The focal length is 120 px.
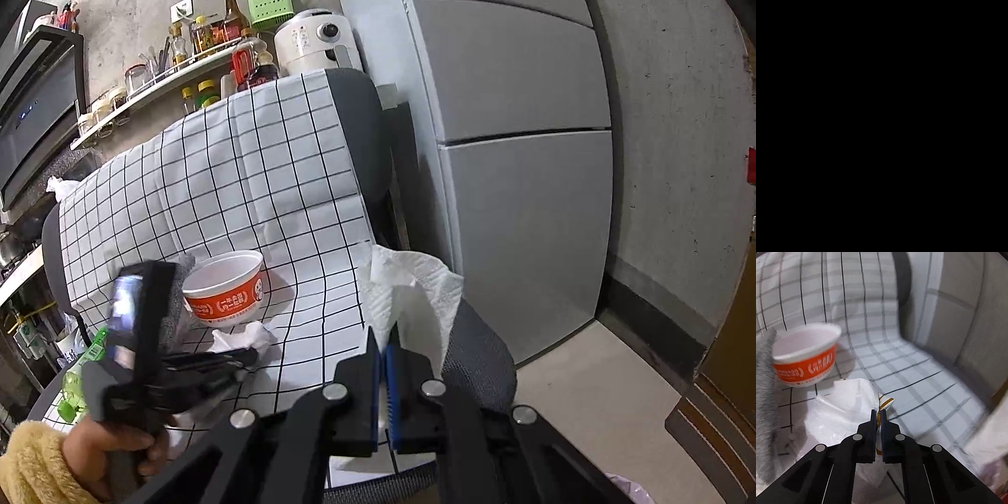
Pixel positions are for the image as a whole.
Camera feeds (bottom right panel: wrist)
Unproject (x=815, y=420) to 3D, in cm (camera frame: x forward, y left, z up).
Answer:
(13.0, 8.5, -5.5)

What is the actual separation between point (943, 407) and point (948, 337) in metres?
0.445

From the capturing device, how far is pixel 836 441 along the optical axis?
117 millimetres

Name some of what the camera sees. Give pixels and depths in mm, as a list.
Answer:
- checked chair cover (915, 378): 207 mm

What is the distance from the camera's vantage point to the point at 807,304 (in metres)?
0.172

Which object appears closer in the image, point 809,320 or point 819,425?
point 819,425

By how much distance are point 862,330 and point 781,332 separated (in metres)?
0.191

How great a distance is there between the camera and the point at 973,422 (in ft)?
0.460

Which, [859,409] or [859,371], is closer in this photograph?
[859,409]

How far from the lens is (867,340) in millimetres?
285

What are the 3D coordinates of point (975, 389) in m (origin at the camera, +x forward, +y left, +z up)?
(0.190, -0.195, -0.022)

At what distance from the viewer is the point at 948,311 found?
36.3cm

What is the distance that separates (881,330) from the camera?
0.290 meters

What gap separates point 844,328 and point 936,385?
0.736 feet

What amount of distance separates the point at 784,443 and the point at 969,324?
659mm

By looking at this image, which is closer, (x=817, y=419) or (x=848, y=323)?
(x=817, y=419)

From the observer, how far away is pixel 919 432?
131 mm

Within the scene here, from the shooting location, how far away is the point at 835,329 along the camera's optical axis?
205 millimetres
